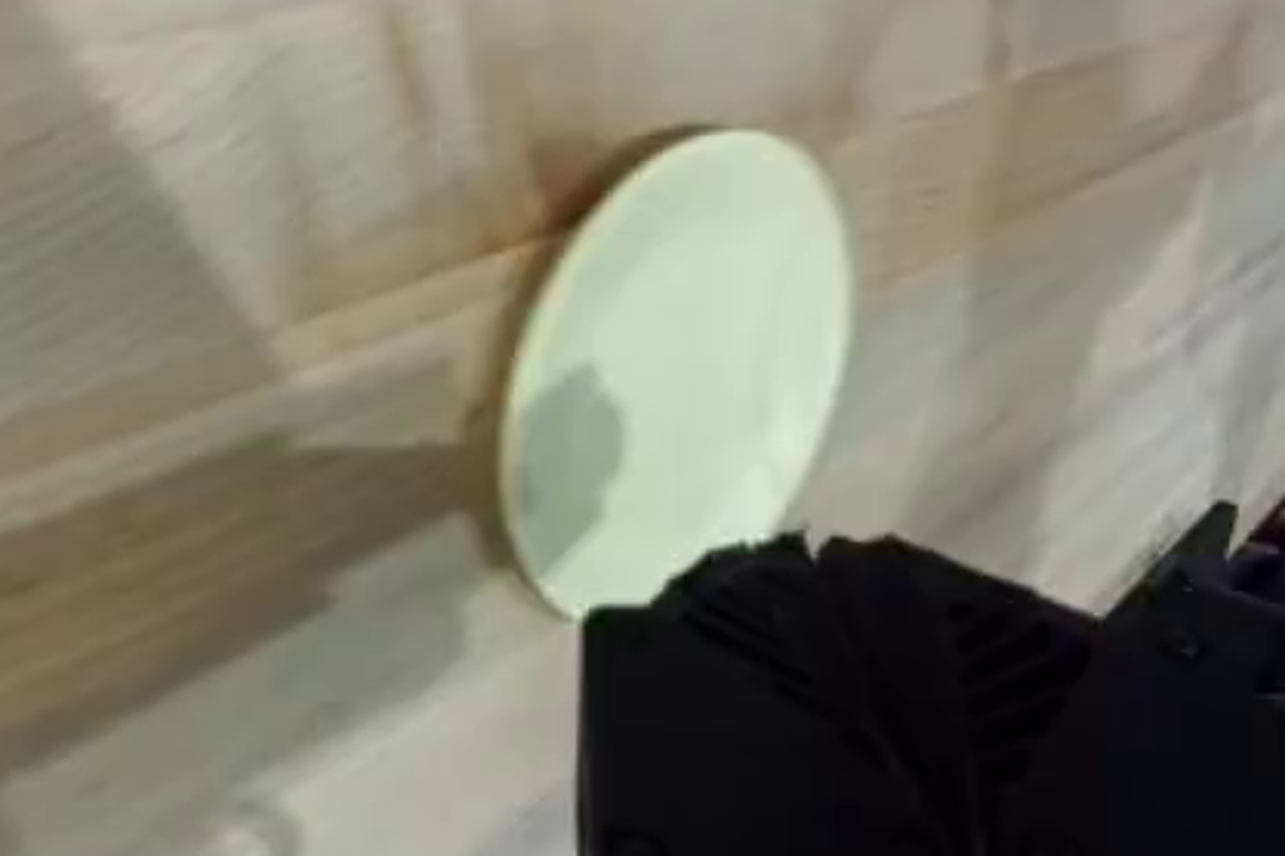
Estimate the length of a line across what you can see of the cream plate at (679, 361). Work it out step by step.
True span ≈ 11.5 cm
Opposite edges: (579, 618), (758, 130)
Span in the image = √((758 − 579)² + (618 − 130)²) = 520 px
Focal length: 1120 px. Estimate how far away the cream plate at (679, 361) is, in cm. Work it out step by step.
Depth = focal length × true span ÷ span in the image = 1120 × 11.5 ÷ 520 = 24.8 cm
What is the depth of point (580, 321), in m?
0.227
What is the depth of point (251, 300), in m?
0.177
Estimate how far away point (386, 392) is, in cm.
20.2
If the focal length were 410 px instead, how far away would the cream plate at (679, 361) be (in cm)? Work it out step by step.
Depth = focal length × true span ÷ span in the image = 410 × 11.5 ÷ 520 = 9.1 cm
